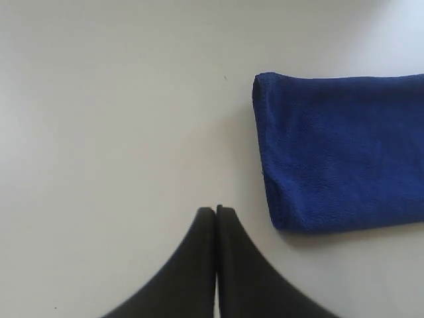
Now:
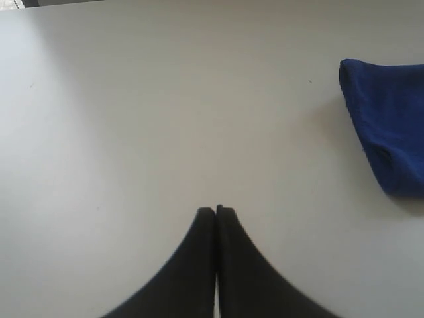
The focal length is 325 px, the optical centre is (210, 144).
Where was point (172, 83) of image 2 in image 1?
[70, 62]
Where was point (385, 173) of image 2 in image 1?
[277, 207]
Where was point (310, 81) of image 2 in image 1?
[225, 78]
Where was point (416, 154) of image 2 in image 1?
[306, 184]
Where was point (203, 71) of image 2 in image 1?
[108, 47]
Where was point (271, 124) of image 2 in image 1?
[180, 135]
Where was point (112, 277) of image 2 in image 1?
out of view
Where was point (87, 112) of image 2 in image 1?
out of view
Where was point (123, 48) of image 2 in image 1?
out of view
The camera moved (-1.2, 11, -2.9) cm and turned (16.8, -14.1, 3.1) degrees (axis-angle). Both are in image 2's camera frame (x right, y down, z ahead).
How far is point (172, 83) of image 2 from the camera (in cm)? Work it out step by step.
Same point in image 1: (70, 62)
Lens distortion: small
With the camera's turn undone = (70, 62) rotated by (-16.8, 14.1, -3.1) degrees = (159, 166)
Shift in y = 166 - 83 = 83 px
Pixels from centre = 166 - 144 = 22 px
Depth = (focal length * move down - pixels from centre * move ahead) / shift = (325 * 11 - 22 * (-2.9)) / 83 = (3575 - (-63.8)) / 83 = 3638.8 / 83 = 43.8 cm
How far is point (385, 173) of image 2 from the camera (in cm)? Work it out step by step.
Same point in image 1: (277, 207)
Lens distortion: small
With the camera's turn undone = (277, 207) rotated by (-16.8, 14.1, -3.1) degrees = (388, 320)
Shift in y = 320 - 173 = 147 px
Pixels from centre = 320 - 144 = 176 px
Depth = (focal length * move down - pixels from centre * move ahead) / shift = (325 * 11 - 176 * (-2.9)) / 147 = (3575 - (-510.4)) / 147 = 4085.4 / 147 = 27.8 cm
